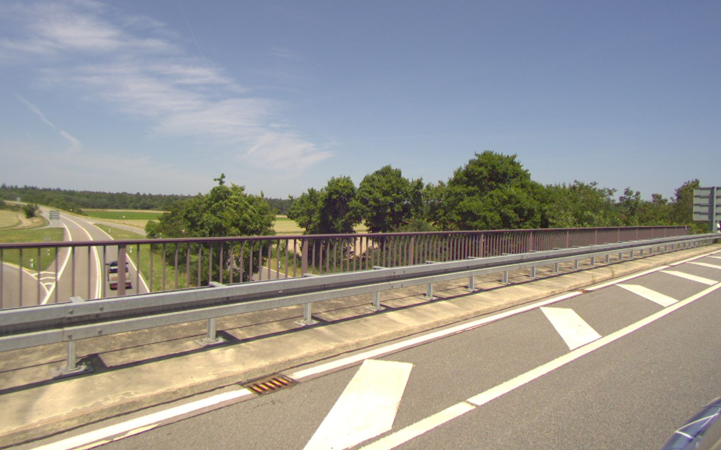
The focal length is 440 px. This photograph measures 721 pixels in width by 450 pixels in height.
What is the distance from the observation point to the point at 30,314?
98.1ft

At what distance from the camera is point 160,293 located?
121 feet

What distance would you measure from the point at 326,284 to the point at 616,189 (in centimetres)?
2855

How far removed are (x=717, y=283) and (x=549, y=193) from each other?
32.4 meters

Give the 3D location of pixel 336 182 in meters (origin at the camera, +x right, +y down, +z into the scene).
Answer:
(-3.02, -5.05, 54.40)

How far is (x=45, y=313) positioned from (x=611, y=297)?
1381 inches

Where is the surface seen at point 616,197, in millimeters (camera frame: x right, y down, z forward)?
(23222, -2451, 41891)

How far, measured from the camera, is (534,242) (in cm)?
1255

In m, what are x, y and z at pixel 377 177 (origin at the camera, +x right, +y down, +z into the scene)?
(1.88, -5.23, 50.44)

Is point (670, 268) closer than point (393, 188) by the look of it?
Yes

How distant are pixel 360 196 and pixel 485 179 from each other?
1541 cm

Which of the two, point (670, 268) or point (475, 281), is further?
point (670, 268)

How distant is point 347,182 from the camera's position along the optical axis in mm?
54750

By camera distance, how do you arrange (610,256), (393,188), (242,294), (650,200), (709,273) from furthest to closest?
(393,188)
(650,200)
(242,294)
(610,256)
(709,273)

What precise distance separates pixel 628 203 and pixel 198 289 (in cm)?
3983

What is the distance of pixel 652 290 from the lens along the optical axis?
31.3 ft

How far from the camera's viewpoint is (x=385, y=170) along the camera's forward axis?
52.9 m

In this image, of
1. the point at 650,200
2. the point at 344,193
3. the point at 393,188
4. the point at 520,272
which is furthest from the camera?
the point at 344,193

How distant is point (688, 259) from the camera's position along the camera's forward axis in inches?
664

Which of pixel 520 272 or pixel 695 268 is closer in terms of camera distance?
pixel 520 272

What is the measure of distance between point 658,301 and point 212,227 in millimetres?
32924

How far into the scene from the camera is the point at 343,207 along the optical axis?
56.1m

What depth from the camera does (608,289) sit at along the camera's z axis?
9.79m
